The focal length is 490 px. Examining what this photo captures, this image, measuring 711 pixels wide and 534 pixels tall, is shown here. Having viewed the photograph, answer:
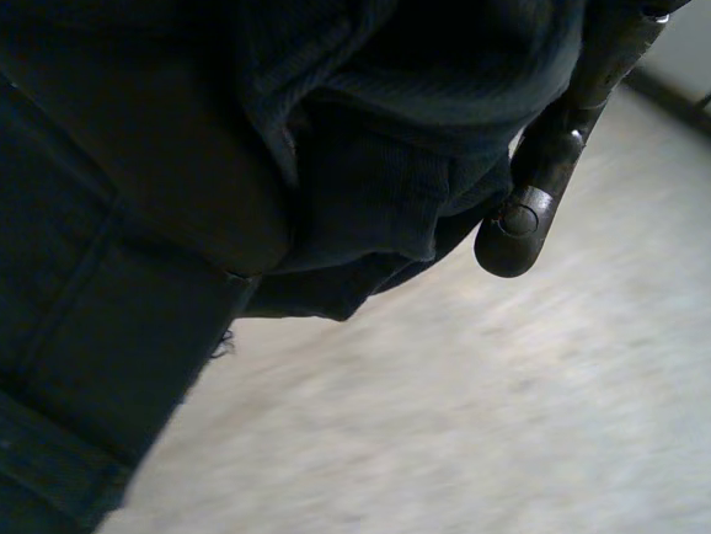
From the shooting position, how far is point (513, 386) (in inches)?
24.64

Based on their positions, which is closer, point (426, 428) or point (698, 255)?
point (426, 428)

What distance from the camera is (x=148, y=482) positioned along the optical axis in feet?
1.579

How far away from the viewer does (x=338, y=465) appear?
0.526 meters

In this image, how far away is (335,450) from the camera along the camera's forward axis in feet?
1.752

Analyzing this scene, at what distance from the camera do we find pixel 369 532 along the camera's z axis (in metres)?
0.491

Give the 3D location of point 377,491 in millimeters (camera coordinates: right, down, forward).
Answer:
(23, 239, 516)

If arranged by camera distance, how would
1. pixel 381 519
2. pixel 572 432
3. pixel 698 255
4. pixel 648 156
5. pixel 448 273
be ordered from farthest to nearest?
pixel 648 156 → pixel 698 255 → pixel 448 273 → pixel 572 432 → pixel 381 519

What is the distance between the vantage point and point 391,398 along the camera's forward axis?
0.584 m

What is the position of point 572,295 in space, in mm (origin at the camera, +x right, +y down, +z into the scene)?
(332, 44, 740)

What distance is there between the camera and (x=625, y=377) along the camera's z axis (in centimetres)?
66.7

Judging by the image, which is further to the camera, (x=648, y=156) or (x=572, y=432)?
(x=648, y=156)

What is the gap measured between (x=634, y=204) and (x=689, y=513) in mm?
551

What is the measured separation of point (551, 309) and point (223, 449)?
19.44 inches

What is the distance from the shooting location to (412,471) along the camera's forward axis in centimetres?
53.5

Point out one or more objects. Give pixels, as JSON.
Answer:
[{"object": "garment", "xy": [212, 156]}]

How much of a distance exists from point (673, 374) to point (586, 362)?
136 mm

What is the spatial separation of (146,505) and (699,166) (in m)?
1.189
